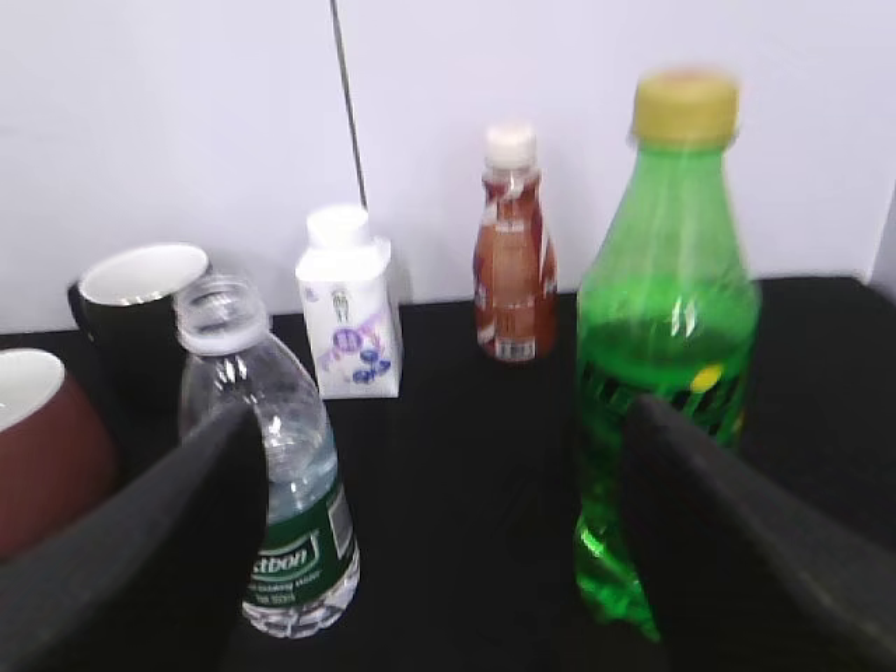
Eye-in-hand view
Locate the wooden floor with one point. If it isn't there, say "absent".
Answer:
absent
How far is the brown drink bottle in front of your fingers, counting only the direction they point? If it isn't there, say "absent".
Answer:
The remaining forward travel before the fingers are even with the brown drink bottle is 296 mm.
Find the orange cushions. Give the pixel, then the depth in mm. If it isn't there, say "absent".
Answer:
absent
